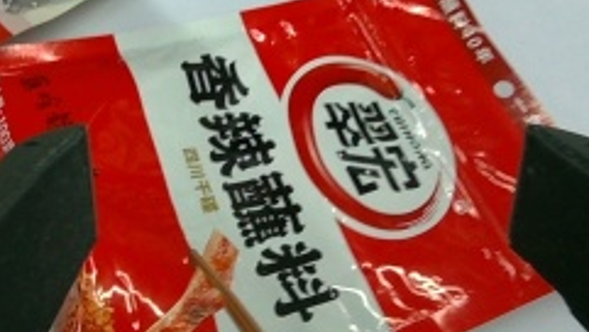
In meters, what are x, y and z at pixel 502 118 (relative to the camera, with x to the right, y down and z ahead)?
(0.087, -0.020, 0.228)

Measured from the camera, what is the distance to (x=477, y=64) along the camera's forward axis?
0.779 feet

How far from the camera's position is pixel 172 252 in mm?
170

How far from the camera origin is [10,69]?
191mm

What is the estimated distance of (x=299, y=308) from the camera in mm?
180

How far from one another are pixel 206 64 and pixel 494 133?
12.3 centimetres

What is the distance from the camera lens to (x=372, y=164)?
0.702 feet

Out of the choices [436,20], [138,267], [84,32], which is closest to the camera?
[138,267]

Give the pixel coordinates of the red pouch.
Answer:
(316, 191)

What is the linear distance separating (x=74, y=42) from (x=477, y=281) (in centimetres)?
17.8

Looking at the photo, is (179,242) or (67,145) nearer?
(67,145)

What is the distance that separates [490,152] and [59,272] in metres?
0.18

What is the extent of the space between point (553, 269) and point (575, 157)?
1.9 cm

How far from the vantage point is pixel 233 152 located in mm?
202

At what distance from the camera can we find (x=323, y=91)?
0.741ft

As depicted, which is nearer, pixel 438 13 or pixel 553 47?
pixel 438 13

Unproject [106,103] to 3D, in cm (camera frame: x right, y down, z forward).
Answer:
(-6.8, -2.3, 18.7)

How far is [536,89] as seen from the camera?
26.0 cm
